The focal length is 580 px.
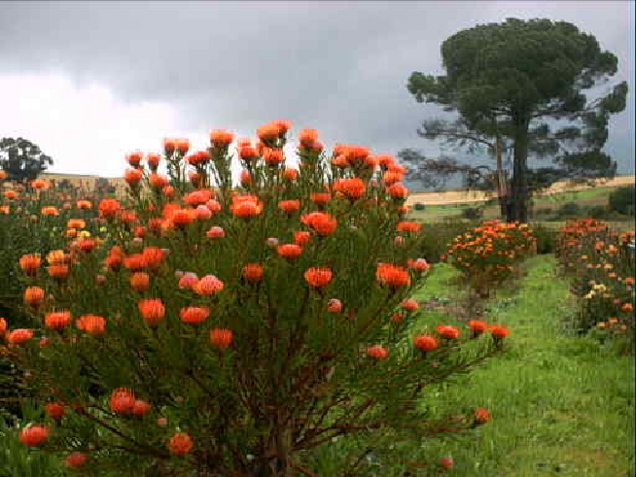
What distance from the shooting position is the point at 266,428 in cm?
281

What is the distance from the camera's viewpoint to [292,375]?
277 cm

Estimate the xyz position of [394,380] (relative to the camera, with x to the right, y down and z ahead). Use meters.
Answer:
(0.34, 0.63, 2.59)

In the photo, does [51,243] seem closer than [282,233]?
No

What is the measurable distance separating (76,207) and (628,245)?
31.9ft

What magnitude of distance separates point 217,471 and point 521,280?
43.3ft

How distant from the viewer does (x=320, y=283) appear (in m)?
2.08

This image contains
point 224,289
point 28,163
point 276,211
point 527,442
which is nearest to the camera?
point 224,289

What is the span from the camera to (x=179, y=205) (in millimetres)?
2812

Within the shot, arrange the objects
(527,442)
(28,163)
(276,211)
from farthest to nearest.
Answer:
(28,163) > (527,442) > (276,211)

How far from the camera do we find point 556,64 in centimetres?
2758

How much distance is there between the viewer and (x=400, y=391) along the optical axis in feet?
8.98

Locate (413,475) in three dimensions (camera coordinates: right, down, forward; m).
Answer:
(0.73, 1.80, 4.41)

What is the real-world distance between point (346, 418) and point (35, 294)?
1.59m

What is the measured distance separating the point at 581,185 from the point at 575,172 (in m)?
0.80

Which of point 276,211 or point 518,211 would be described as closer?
point 276,211

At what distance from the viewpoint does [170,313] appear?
2.30m

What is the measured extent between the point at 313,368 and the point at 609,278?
838cm

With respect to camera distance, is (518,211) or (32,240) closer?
(32,240)

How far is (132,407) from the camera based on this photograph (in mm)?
2158

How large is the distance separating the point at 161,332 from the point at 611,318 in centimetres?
818

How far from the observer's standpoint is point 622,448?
5277 millimetres

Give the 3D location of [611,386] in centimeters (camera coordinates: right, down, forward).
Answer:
(335, 169, 665)
